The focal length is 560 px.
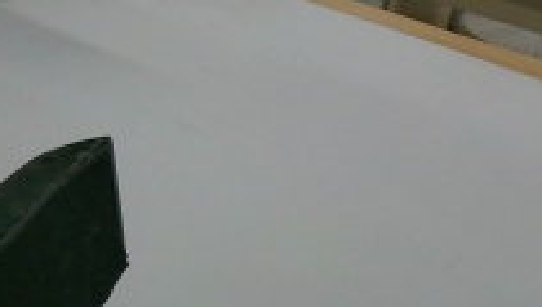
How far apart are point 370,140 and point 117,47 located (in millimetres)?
179

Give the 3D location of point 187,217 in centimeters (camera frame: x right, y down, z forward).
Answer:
(-3.4, 2.6, 23.9)

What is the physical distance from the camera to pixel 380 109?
0.328m

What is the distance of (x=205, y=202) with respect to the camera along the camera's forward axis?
0.248 m

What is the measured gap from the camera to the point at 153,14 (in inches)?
16.66

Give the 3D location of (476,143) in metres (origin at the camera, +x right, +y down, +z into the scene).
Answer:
(0.115, -0.006, 0.304)

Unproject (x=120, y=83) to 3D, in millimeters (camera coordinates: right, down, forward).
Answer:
(-86, -41, 332)

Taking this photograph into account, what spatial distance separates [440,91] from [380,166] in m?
0.104

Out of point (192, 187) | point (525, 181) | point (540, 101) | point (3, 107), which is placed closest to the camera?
point (192, 187)

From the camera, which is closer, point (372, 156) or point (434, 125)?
point (372, 156)

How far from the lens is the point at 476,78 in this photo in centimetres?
37.4

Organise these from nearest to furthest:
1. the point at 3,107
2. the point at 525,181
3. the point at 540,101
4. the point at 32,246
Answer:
the point at 32,246
the point at 525,181
the point at 3,107
the point at 540,101

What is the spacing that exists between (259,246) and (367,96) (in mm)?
148

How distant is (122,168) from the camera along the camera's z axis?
0.265 m

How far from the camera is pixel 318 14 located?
1.483 feet

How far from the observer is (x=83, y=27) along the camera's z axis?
39.5 centimetres

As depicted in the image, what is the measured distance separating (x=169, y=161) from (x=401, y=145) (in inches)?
4.75

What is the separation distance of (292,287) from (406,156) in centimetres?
11.1

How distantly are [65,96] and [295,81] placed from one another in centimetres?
13.2

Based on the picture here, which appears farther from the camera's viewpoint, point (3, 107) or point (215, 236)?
point (3, 107)

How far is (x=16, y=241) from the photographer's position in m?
0.069

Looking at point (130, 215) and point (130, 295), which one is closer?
point (130, 295)

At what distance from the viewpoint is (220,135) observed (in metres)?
0.293
